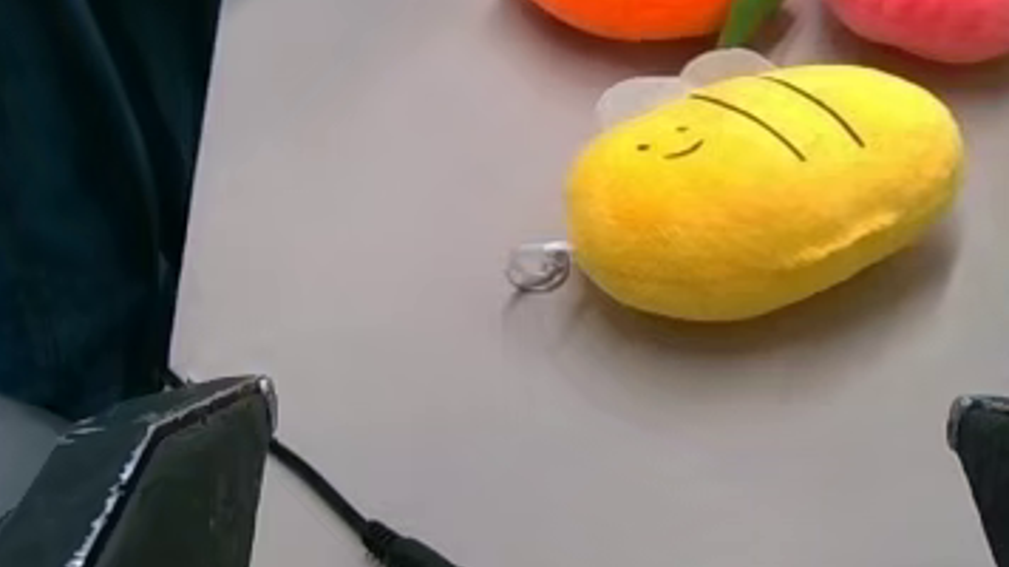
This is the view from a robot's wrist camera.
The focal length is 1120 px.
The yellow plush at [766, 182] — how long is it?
10.1 cm
